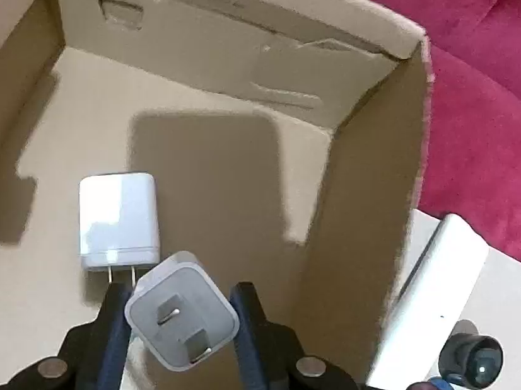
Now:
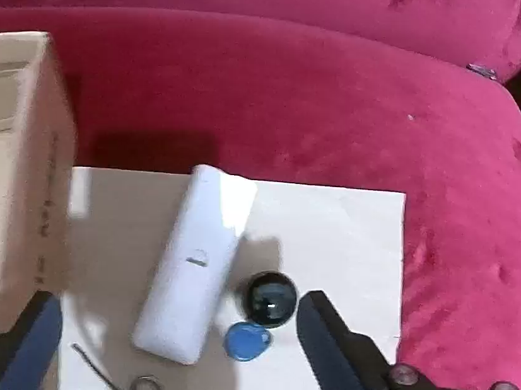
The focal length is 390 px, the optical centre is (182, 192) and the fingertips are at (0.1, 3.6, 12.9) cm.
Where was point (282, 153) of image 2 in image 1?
[502, 222]
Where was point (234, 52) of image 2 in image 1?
[478, 108]
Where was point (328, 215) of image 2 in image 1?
out of view
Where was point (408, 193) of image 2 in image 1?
out of view
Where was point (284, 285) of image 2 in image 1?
[497, 353]
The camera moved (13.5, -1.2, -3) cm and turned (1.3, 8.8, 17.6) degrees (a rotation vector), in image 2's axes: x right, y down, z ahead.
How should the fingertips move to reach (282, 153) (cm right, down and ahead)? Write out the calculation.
In image 1: (502, 222)
Lens distortion: too large to triangulate
Depth by eye ≈ 30.2 cm
Right of the camera ≈ 8.0 cm
Down from the camera ≈ -3.1 cm
From the fingertips = (right, down, depth) - fingertips = (8.0, -3.1, 30.2) - (0.1, 3.6, 12.9) = (7.9, -6.7, 17.3) cm
Would the fingertips close on that exact spot? no
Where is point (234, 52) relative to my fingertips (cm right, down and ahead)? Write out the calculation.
In image 1: (478, 108)
Lens distortion: too large to triangulate
Depth by eye ≈ 33.8 cm
Right of the camera ≈ 4.8 cm
Down from the camera ≈ -12.8 cm
From the fingertips = (right, down, depth) - fingertips = (4.8, -12.8, 33.8) - (0.1, 3.6, 12.9) = (4.7, -16.4, 20.9) cm
Would the fingertips close on that exact spot? no
